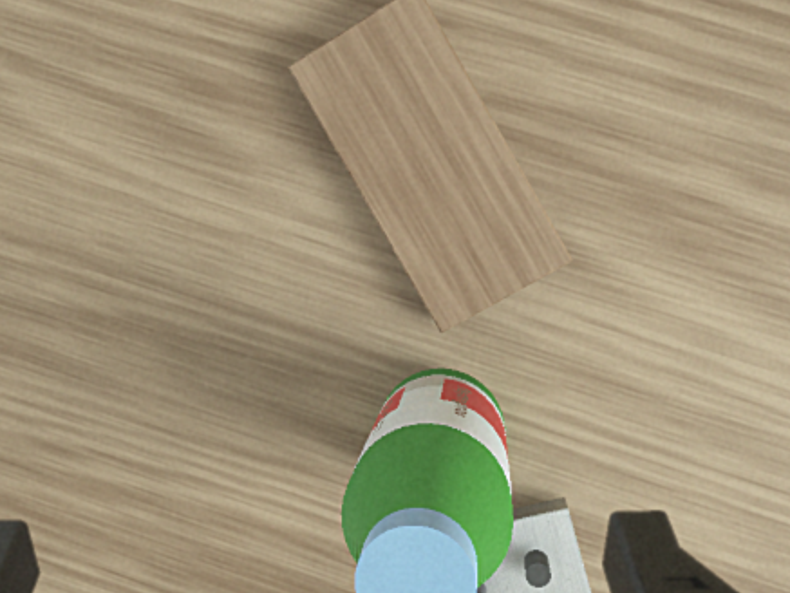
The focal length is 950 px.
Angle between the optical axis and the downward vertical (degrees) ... 8 deg
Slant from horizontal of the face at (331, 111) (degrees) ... 0 deg
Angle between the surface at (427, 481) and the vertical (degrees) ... 22 deg
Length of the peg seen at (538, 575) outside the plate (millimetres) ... 14mm
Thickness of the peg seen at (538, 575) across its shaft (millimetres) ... 10mm
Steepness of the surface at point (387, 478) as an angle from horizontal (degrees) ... 68 deg
